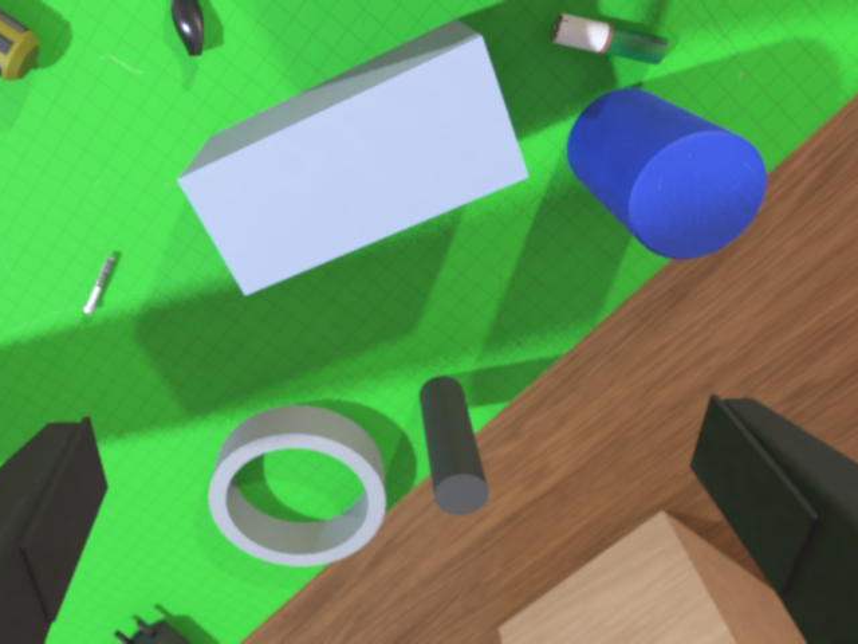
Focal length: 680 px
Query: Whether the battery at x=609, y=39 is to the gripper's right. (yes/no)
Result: Yes.
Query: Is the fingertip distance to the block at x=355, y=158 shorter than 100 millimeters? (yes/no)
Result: No.
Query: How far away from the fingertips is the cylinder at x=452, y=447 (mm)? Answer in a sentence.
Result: The cylinder at x=452, y=447 lies roughly 186 millimeters from the fingertips.
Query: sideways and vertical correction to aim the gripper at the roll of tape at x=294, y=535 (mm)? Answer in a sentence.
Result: The in-plane displacement between the gripper axis and the roll of tape at x=294, y=535 amounts to 34 millimeters to the left and 222 millimeters down.
